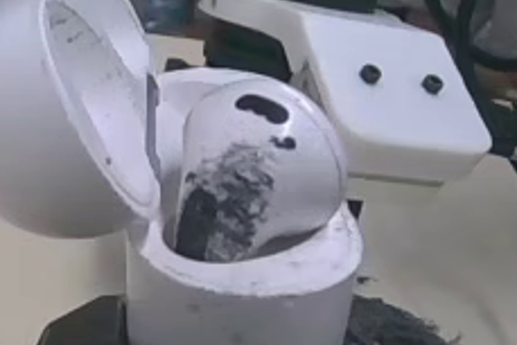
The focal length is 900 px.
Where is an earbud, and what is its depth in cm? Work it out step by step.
Location: (263, 179)
Opposite edges: (256, 257), (272, 79)
Span in pixels = sqrt((272 - 256)^2 + (257 - 79)^2) = 179 px
Actual span ≈ 1.5 cm
Depth = focal length * actual span / span in pixels = 900 * 1.5 / 179 = 7.5 cm
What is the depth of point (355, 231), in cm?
7.4
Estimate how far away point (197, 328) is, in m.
0.072
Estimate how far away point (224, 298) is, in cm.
7.0
